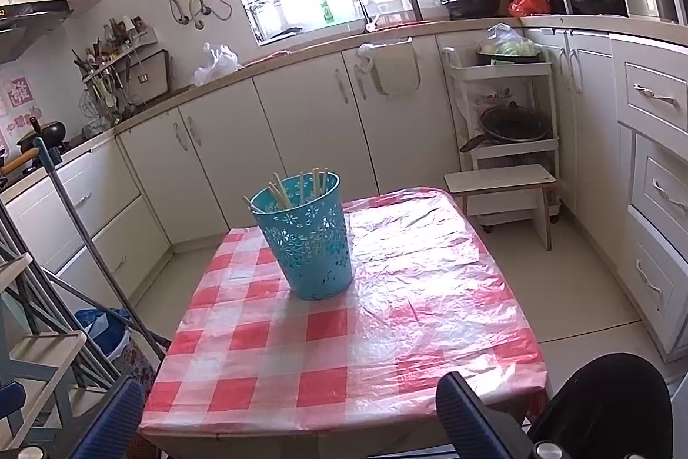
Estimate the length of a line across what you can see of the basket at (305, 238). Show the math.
True size ≈ 10.9 cm
Edge pixels: (271, 249), (346, 230)
Size in the image = √((346 − 271)² + (249 − 230)²) = 77 px
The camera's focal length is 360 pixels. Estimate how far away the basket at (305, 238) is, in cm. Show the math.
Distance from the camera = focal length × true size ÷ size in the image = 360 × 10.9 ÷ 77 = 51.0 cm
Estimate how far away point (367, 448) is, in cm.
35.8
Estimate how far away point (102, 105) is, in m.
1.78
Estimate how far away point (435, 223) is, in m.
0.60
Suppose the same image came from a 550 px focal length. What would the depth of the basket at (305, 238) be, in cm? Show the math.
Distance from the camera = focal length × true size ÷ size in the image = 550 × 10.9 ÷ 77 = 77.9 cm
